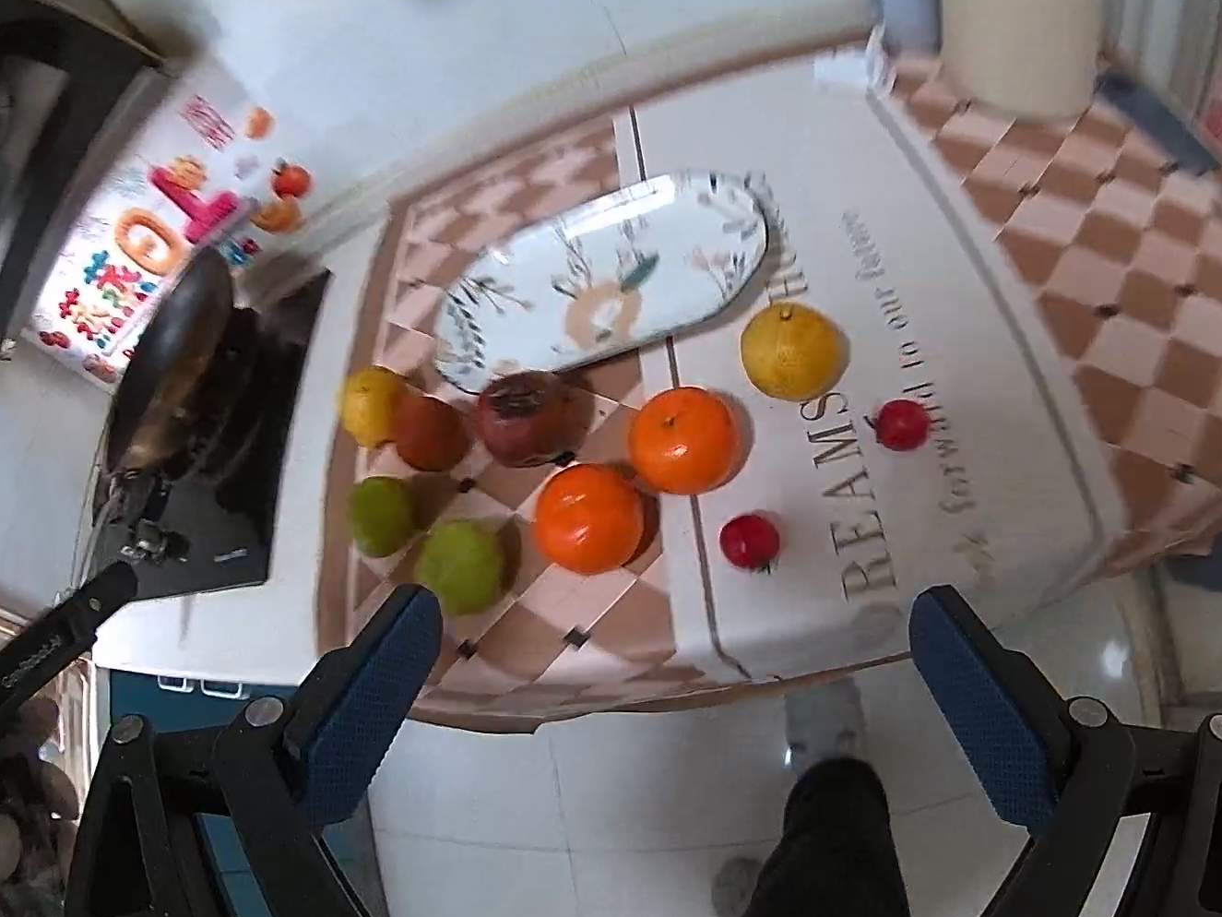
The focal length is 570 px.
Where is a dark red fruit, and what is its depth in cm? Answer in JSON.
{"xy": [531, 416], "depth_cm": 32.7}
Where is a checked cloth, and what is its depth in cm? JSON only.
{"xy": [1140, 317], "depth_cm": 26.6}
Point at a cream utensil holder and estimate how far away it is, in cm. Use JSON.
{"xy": [1020, 4], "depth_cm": 28.4}
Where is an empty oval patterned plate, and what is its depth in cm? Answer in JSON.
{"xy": [605, 280], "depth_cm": 39.9}
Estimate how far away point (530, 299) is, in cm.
41.7
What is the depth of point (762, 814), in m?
0.856
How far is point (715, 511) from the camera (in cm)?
31.3
